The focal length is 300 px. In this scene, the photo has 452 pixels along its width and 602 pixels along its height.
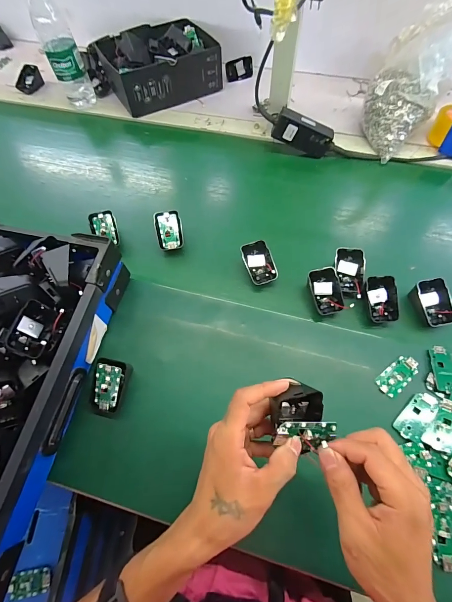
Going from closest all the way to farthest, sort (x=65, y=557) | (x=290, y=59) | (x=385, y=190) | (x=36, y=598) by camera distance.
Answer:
(x=65, y=557), (x=36, y=598), (x=290, y=59), (x=385, y=190)

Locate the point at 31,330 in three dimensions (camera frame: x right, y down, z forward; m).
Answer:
(-0.248, 0.038, 0.381)

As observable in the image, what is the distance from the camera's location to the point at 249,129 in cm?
66.3

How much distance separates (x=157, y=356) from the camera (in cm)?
45.0

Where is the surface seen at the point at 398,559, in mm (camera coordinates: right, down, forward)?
(120, 180, 208)

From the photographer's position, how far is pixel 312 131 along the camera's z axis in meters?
0.581

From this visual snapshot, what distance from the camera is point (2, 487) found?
0.311 meters

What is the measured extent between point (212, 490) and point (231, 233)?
43.3 centimetres

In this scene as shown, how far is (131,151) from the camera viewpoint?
66.4 centimetres

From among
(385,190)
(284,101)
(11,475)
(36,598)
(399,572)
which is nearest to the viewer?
(399,572)

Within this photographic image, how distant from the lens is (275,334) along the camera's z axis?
0.443 meters

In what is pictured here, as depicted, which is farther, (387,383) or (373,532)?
(387,383)

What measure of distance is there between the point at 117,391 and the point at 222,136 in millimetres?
571

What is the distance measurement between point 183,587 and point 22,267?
48.3 centimetres

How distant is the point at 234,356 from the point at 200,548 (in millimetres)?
244

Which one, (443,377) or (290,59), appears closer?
(443,377)

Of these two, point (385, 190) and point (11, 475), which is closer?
point (11, 475)

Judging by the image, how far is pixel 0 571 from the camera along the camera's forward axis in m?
0.320

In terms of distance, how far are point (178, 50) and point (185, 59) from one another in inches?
2.52

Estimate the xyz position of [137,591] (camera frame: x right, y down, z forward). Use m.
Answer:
(-0.072, 0.239, 0.245)

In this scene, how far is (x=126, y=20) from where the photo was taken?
86.0cm

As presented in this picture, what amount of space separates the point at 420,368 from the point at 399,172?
43.8cm

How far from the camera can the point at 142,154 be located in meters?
0.658
